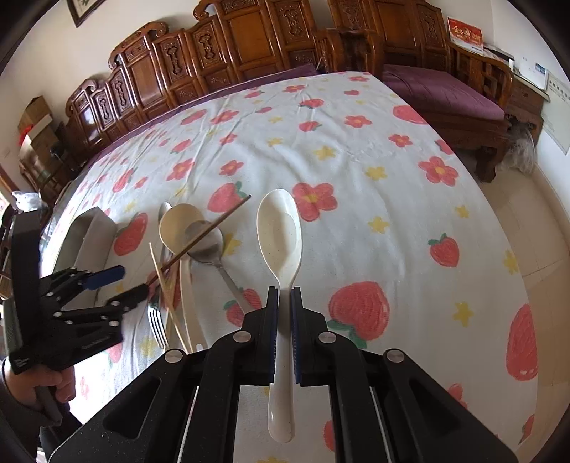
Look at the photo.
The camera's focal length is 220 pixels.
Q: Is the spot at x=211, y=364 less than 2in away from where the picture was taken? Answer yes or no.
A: No
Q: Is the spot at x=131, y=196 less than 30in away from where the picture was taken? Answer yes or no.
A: Yes
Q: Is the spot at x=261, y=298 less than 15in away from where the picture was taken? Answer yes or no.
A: Yes
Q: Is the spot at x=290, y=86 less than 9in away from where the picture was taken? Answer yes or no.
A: No
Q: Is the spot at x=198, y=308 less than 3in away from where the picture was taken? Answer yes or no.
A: No
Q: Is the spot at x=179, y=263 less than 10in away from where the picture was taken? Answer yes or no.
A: Yes
